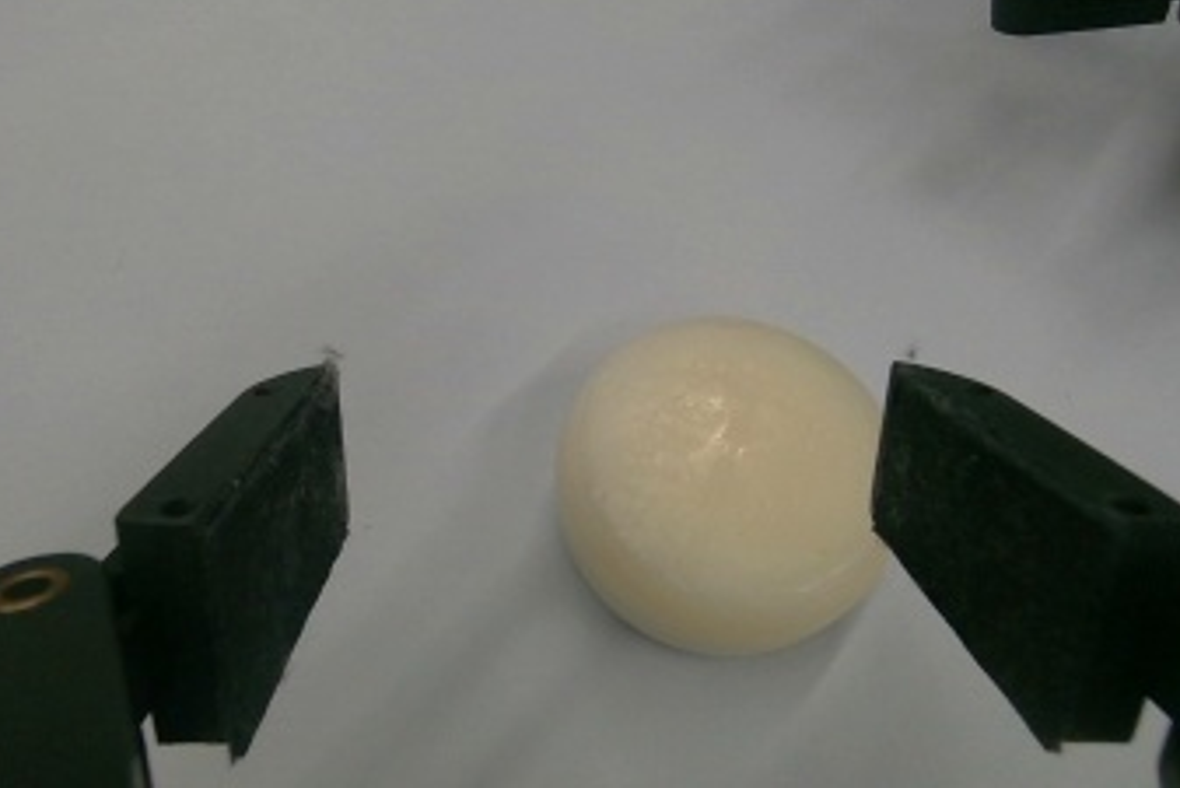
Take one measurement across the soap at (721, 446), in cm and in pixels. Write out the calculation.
Physical size ≈ 6.5 cm
Endpoints: (721, 320), (721, 653)
Apparent size = 653 - 320 = 333 px
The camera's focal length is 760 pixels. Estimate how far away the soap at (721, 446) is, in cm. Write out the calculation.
Distance = focal length * physical size / apparent size = 760 * 6.5 / 333 = 14.8 cm
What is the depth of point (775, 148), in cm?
23.8
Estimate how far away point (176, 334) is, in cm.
19.8
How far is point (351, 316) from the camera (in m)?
0.20
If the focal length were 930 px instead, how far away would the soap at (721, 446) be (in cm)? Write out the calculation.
Distance = focal length * physical size / apparent size = 930 * 6.5 / 333 = 18.2 cm
